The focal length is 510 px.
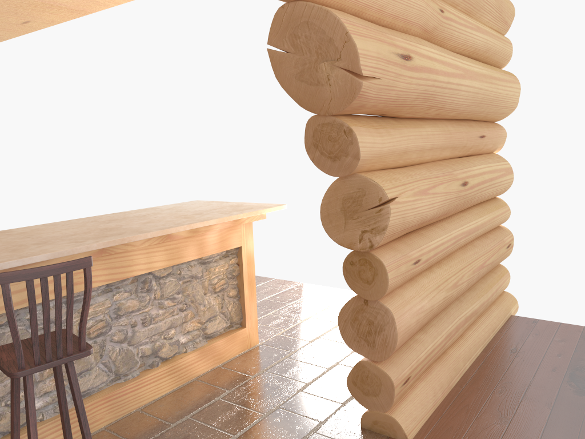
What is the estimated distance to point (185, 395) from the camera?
12.3ft

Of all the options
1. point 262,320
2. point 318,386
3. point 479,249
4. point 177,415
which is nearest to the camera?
point 177,415

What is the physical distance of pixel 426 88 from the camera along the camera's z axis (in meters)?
3.11

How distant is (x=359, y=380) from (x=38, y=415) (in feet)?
6.50

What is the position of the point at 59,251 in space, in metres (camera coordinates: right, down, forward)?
(-1.33, 0.18, 2.90)

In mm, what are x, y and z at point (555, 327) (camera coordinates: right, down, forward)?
(2471, 1017, 4758)

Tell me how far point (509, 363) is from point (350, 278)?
188 centimetres

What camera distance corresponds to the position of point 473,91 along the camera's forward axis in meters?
3.84

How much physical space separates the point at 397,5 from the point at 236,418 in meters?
2.79

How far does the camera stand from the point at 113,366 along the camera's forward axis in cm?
349

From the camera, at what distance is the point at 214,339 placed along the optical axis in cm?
426

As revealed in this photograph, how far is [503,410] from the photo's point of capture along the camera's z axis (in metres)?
3.37

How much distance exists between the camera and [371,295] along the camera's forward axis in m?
2.99

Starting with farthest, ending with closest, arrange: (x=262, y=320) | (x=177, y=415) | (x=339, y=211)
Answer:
(x=262, y=320) > (x=177, y=415) > (x=339, y=211)

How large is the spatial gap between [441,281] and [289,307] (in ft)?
7.80

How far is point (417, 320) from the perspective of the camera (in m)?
3.24

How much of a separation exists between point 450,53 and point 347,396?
2.56 metres

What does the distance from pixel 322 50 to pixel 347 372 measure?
8.43 feet

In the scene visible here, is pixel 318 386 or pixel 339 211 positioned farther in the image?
pixel 318 386

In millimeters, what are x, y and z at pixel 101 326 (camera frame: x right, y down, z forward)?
(-1264, 711, 3362)

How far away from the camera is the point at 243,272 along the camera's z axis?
444 centimetres

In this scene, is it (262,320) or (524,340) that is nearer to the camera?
(524,340)

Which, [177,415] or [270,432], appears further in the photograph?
[177,415]
